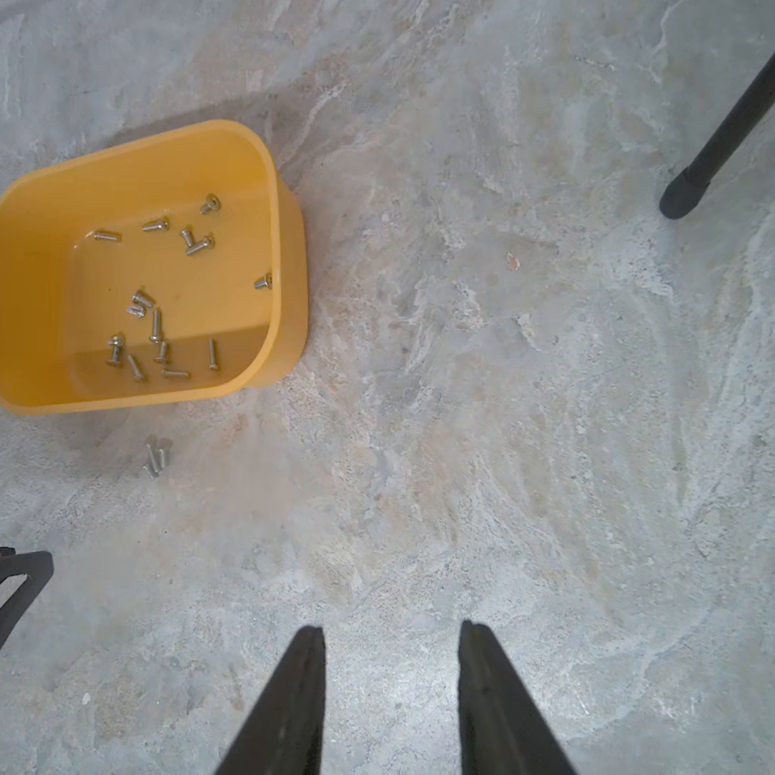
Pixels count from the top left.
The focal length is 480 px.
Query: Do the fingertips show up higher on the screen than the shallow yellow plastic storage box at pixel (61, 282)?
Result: No.
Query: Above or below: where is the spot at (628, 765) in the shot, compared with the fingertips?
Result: The spot at (628, 765) appears below the fingertips in the shot.
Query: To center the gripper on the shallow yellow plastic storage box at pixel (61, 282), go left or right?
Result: Left!
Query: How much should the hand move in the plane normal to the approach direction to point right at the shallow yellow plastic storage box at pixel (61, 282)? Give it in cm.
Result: It's 28.8 cm left and 3.4 cm down.
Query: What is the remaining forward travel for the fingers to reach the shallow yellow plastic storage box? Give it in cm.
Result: It's 34.0 cm.
